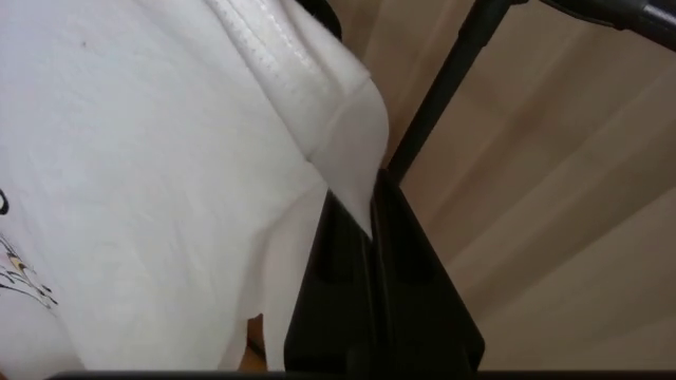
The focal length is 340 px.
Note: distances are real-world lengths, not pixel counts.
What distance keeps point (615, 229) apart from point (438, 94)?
49.6 centimetres

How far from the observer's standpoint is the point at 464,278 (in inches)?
33.42

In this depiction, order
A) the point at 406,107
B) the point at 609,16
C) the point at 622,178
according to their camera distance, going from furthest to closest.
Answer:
the point at 406,107
the point at 622,178
the point at 609,16

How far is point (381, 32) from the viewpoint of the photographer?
25.37 inches

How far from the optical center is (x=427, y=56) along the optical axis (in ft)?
2.039

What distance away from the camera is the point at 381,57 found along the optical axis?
67.4cm

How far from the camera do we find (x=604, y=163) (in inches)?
20.45

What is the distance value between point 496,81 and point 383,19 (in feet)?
0.764

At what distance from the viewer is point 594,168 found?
0.533 metres

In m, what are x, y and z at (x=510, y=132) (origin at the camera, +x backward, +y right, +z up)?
(-0.603, 0.307, 0.101)

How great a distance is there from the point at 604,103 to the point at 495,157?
0.191m

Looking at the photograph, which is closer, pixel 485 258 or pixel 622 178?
pixel 622 178

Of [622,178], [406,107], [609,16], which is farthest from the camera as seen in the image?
[406,107]

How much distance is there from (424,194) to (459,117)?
216 mm

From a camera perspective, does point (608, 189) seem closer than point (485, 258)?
Yes

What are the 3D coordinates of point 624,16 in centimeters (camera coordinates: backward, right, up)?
(-18.7, 15.8, 9.6)

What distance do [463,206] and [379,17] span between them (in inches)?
16.69

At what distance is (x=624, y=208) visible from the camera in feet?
1.752

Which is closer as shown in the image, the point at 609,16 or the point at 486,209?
the point at 609,16

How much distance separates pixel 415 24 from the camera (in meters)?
0.604

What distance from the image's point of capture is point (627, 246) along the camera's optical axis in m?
0.563

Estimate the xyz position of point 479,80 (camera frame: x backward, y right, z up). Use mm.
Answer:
(-587, 244, 188)

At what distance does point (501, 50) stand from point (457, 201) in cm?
32.5
